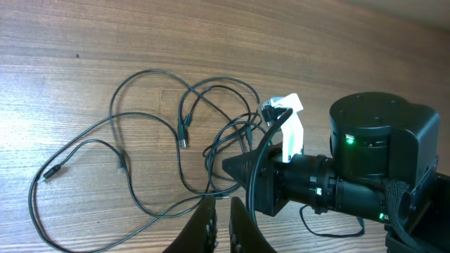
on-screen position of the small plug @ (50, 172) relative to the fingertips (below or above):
above
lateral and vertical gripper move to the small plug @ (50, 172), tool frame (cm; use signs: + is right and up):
(-23.5, -11.7)
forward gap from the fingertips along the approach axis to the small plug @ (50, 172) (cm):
17.5
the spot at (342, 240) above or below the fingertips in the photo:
below
